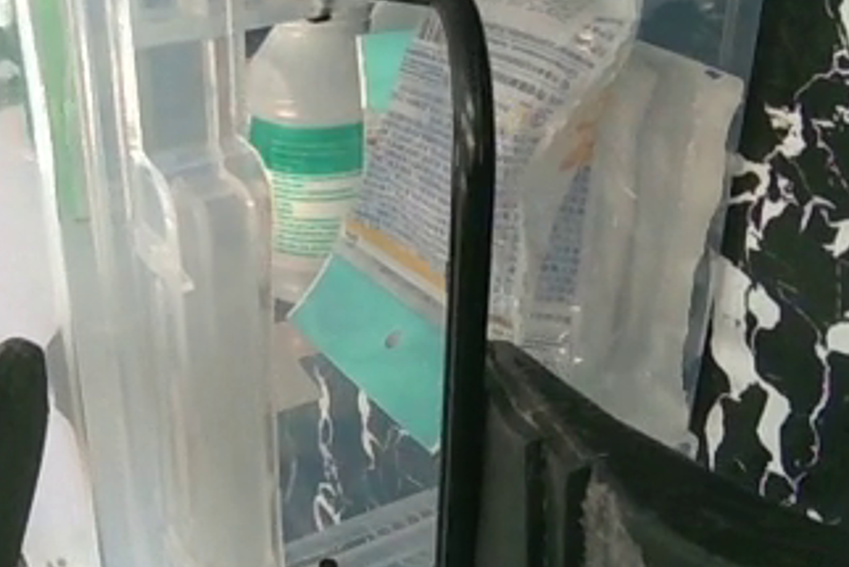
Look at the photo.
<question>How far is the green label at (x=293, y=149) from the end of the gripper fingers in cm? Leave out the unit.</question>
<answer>3.0</answer>
